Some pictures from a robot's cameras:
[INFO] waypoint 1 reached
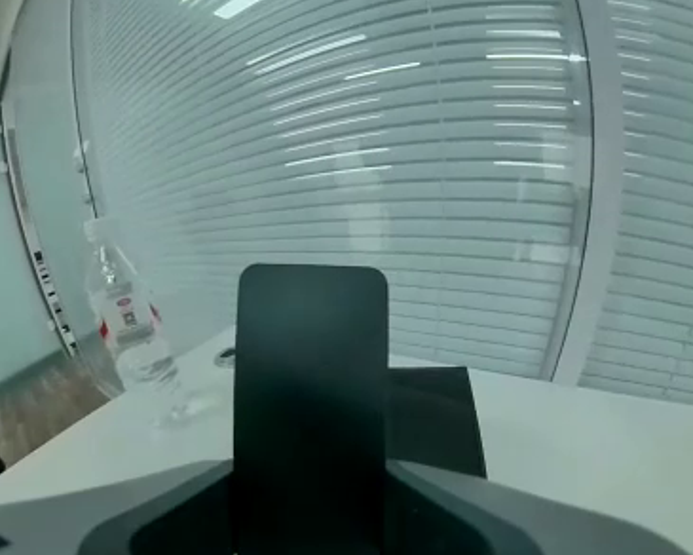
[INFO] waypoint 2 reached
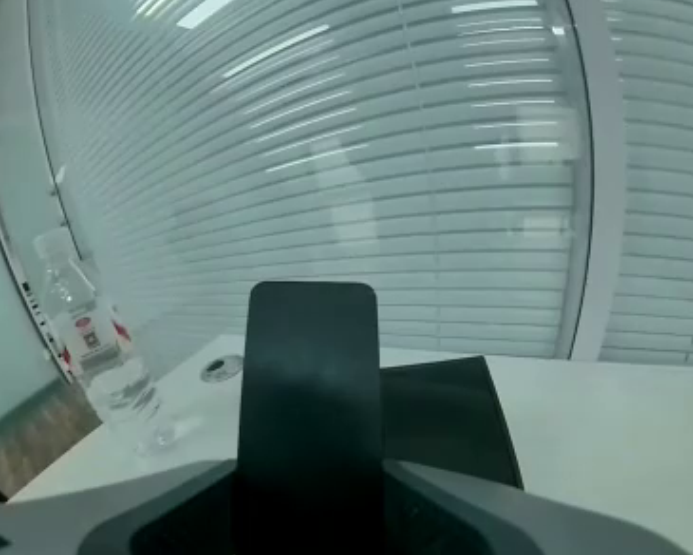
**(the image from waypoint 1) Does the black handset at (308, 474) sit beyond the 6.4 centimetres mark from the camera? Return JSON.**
{"value": true}

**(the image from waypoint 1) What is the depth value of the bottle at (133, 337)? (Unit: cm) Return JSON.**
{"value_cm": 22.4}

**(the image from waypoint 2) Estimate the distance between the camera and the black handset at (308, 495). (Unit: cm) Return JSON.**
{"value_cm": 7.5}

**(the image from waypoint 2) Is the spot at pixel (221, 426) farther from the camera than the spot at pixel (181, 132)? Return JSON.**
{"value": false}

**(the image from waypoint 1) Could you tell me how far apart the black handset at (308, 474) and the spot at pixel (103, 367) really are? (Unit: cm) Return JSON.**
{"value_cm": 160.7}

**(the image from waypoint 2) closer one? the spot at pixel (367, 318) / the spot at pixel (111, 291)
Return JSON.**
{"value": "spot at pixel (367, 318)"}

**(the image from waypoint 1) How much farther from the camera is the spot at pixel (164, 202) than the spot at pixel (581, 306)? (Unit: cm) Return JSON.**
{"value_cm": 27.0}

